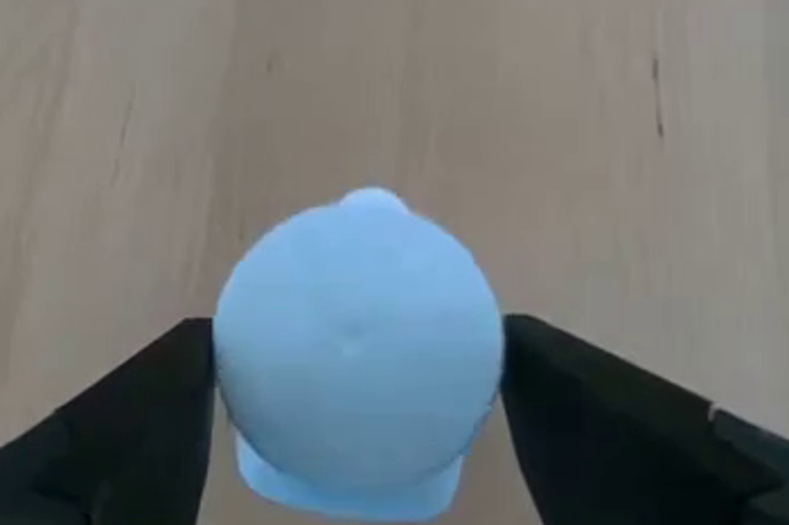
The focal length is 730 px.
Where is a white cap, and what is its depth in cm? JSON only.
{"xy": [355, 323], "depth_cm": 9.4}
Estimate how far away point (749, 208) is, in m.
0.18
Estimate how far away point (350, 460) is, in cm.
9.2
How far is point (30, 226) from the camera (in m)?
0.20
